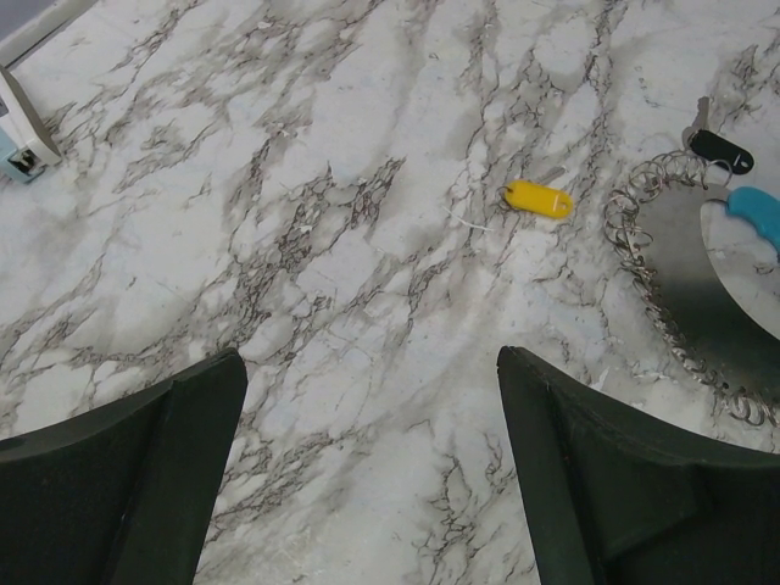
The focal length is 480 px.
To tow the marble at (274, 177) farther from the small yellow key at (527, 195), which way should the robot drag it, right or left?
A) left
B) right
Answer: A) left
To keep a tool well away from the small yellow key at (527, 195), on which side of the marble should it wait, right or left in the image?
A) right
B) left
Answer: B) left
